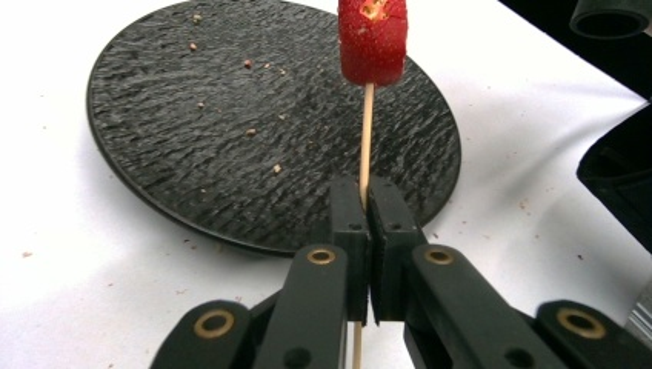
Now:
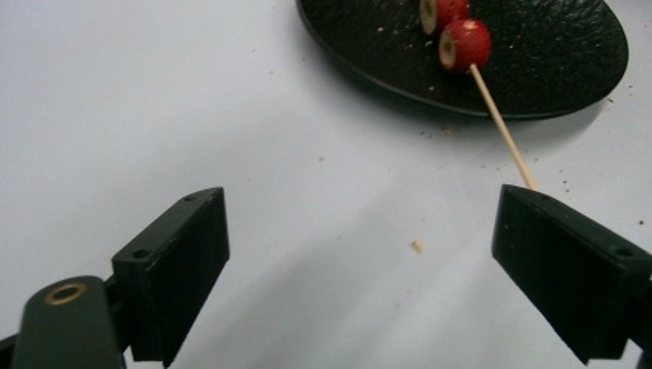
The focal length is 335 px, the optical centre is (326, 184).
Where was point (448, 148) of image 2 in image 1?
[208, 266]
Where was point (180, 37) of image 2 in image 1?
out of view
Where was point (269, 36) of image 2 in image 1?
[77, 83]
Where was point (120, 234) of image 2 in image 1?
out of view
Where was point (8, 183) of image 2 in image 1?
out of view
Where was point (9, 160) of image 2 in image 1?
out of view
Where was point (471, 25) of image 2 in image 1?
moved
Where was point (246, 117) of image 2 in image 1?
out of view
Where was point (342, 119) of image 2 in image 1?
[96, 203]
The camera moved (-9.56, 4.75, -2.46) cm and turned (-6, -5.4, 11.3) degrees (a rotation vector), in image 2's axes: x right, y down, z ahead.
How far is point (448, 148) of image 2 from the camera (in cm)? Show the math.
Same point in image 1: (208, 266)
Lens distortion: small
Corrected for the turn = (208, 266) rotated by (6, 5.4, -11.3) degrees = (258, 246)
Disparity in x = 258 - 448 = -190 px
Pixels from centre = 258 - 326 = -68 px
Depth = (focal length · move right - pixels from centre · move ahead) / disparity = (335 · (-9.56) - (-68) · (-2.46)) / (-190) = (-3202.6 - 167.28) / (-190) = -3369.88 / (-190) = 17.7 cm
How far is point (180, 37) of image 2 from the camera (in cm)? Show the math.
Same point in image 1: out of view, so can't triangulate
Estimated depth ≈ 21.2 cm
